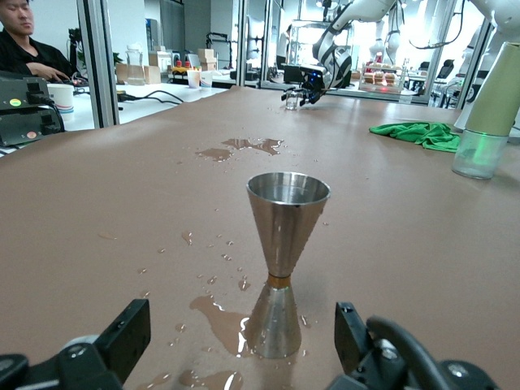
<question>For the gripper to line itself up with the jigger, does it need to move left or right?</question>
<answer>right</answer>
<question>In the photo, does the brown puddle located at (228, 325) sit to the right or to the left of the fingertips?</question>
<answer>left</answer>
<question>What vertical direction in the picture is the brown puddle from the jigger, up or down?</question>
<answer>down</answer>
